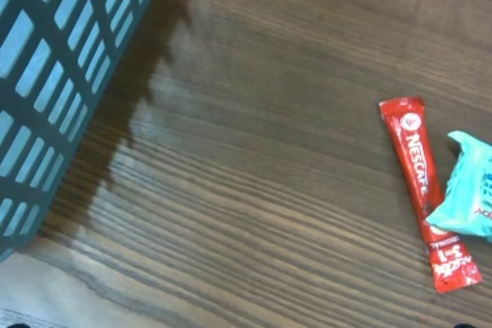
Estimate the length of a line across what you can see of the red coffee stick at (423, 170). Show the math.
Actual size: about 15.3 cm
Endpoints: (401, 98), (459, 288)
Apparent size = sqrt((459 - 401)^2 + (288 - 98)^2) = 199 px
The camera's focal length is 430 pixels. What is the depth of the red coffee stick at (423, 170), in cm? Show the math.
Distance = focal length * actual size / apparent size = 430 * 15.3 / 199 = 33.1 cm
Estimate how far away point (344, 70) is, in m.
0.35
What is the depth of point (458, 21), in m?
0.36
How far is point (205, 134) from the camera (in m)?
0.33
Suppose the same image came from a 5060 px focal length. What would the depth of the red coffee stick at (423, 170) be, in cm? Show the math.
Distance = focal length * actual size / apparent size = 5060 * 15.3 / 199 = 389.0 cm
